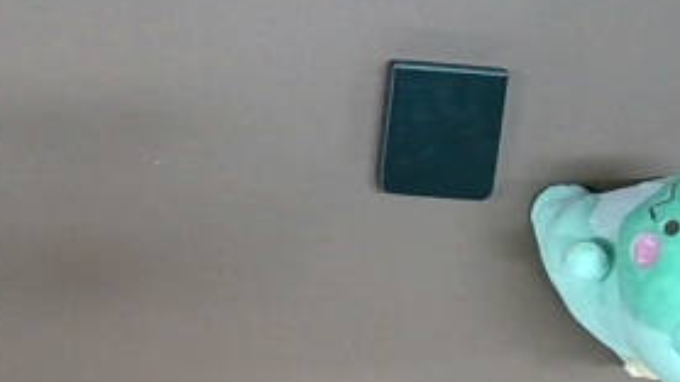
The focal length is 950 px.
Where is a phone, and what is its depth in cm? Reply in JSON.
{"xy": [443, 131], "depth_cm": 59.0}
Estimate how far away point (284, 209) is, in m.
0.612
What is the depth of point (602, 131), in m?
0.593
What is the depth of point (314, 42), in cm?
59.0
